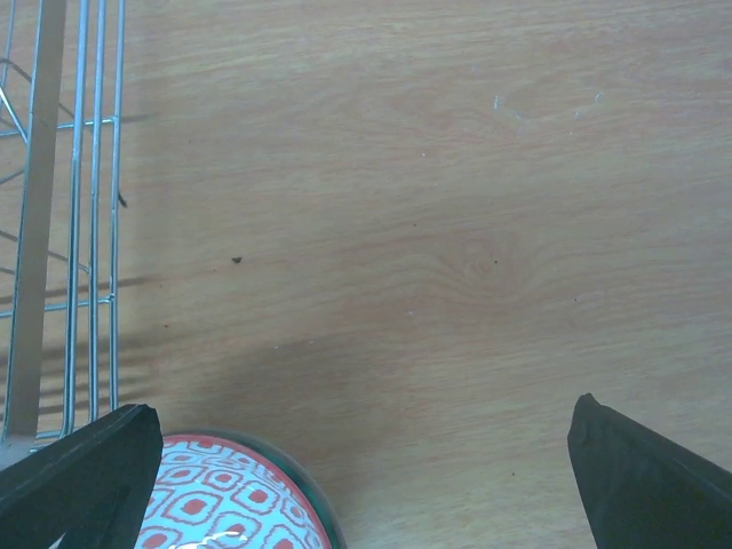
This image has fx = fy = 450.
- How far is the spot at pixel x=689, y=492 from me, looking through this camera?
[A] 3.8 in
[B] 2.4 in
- B
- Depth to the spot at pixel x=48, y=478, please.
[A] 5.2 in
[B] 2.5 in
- B
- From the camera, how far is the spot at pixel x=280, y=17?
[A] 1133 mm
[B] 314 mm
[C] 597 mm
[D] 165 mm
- B
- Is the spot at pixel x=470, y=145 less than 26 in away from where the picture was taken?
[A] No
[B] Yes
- B
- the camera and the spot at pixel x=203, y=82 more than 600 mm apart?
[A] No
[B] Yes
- A
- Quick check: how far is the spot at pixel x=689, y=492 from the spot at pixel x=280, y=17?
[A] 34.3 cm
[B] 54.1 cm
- A
